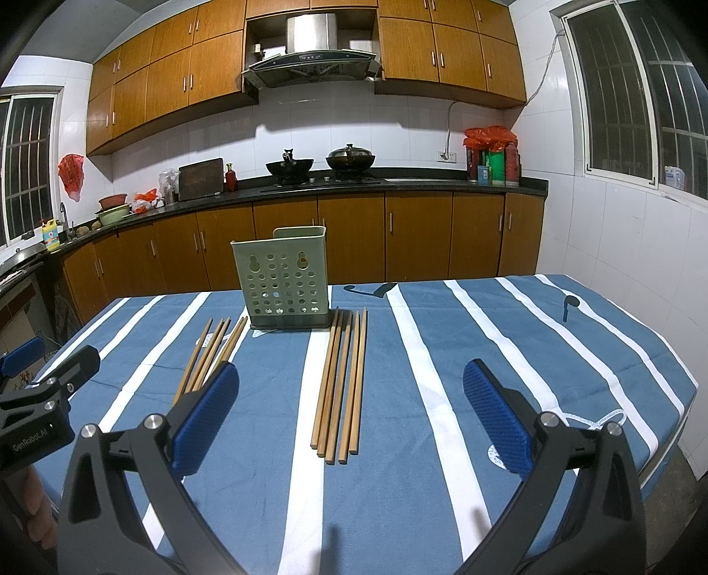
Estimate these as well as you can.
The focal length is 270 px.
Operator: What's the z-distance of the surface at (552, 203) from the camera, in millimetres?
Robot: approximately 1419 millimetres
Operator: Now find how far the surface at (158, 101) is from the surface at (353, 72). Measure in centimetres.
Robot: approximately 144.4 centimetres
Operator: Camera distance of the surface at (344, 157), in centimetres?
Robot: approximately 152.2 centimetres
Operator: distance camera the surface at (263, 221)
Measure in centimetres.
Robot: approximately 147.5 centimetres
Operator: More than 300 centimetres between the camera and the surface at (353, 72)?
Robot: no
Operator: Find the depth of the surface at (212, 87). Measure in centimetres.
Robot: approximately 125.3 centimetres
